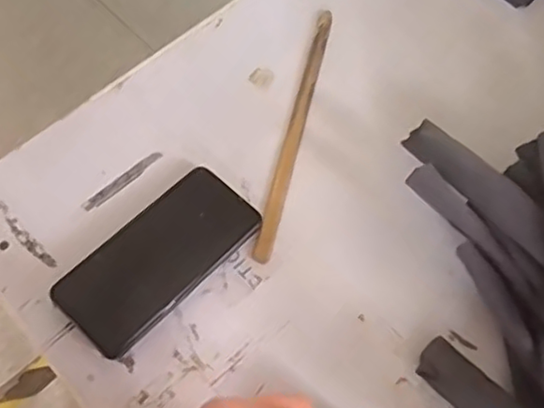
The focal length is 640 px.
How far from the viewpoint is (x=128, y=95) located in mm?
595

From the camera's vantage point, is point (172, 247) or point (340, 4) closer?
point (172, 247)

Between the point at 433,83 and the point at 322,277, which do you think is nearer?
the point at 322,277

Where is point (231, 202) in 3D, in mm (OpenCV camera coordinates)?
(-34, -1, 538)

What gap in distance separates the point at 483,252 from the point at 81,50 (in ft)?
4.481

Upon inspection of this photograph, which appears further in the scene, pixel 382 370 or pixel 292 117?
pixel 292 117

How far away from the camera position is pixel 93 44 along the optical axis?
5.361 ft

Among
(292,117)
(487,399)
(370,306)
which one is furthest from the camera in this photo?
(292,117)

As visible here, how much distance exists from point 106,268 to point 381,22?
36.0 centimetres

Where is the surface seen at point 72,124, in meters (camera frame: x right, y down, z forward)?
(-0.179, -0.071, 0.575)

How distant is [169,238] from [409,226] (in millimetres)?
201

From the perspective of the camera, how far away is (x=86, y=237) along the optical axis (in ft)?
1.751

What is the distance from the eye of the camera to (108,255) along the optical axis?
20.30 inches

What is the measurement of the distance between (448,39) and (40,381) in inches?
39.73

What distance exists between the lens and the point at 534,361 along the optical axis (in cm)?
44.8

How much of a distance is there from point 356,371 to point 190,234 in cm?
17.0

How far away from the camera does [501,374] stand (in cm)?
48.5

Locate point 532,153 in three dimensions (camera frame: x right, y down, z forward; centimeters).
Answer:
(20.6, -4.0, 51.2)

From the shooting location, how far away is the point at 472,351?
0.498 meters

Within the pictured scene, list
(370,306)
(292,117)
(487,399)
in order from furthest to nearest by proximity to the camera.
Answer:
(292,117) > (370,306) > (487,399)

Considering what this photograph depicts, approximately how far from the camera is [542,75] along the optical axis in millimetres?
617

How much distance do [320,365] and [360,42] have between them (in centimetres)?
31.9

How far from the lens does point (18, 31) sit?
1.654m
